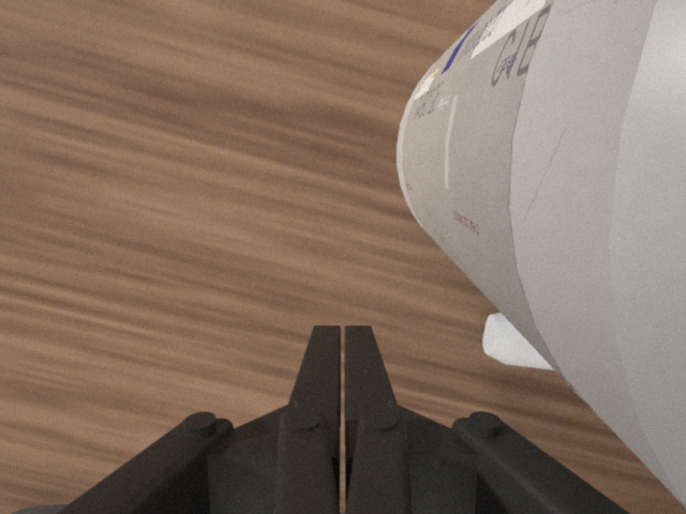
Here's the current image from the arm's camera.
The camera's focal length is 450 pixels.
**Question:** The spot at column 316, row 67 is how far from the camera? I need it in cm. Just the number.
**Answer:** 12.7

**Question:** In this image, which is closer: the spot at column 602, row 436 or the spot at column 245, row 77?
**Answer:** spot at column 245, row 77

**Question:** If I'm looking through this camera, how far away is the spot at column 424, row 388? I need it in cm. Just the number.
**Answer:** 15.0

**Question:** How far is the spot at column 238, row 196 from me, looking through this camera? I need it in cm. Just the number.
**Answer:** 13.6

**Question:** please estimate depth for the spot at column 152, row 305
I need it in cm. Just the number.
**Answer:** 14.4

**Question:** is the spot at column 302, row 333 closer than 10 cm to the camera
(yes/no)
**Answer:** no

